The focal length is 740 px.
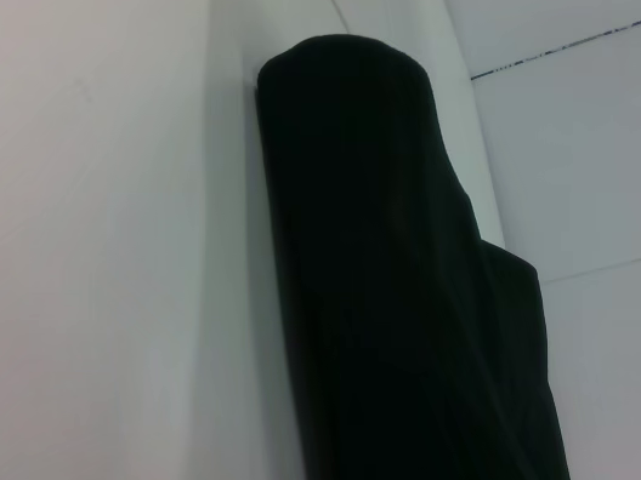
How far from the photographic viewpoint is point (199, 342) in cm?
16.8

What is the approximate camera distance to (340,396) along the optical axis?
0.218m

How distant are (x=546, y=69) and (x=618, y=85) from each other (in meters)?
0.114

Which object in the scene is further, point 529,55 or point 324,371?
point 529,55

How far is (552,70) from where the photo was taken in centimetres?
115.0

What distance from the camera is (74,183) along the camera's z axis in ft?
0.459

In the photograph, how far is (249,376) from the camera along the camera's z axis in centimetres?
18.7

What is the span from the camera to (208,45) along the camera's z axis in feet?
0.723

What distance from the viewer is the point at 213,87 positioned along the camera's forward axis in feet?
0.706

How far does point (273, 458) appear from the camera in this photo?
0.614 ft

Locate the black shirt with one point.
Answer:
[413,323]

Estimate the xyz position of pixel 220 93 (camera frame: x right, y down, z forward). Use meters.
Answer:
(-0.029, -0.043, 0.219)

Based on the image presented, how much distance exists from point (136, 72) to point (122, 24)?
1.1cm

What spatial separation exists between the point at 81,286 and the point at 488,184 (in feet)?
3.125

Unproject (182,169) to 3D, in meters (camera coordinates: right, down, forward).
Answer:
(-0.034, -0.017, 0.183)

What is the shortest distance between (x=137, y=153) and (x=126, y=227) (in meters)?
0.021

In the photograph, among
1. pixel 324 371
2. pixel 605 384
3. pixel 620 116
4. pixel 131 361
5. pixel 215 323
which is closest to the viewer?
pixel 131 361

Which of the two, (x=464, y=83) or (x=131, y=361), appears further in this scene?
(x=464, y=83)
